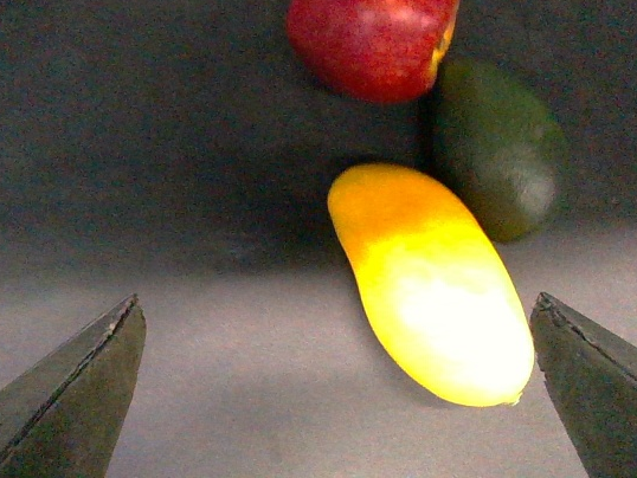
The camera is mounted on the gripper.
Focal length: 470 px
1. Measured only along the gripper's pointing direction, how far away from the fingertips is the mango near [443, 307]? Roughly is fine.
Estimated 6 centimeters.
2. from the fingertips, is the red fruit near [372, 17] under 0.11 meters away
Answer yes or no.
no
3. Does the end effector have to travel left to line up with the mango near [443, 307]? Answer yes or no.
no
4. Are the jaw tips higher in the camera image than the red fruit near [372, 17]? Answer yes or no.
No.
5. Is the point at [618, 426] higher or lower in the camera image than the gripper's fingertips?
In the camera image, the point at [618, 426] appears lower than the gripper's fingertips.
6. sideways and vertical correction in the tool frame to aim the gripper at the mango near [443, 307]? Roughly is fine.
Shift 5 centimeters to the right and 6 centimeters down.
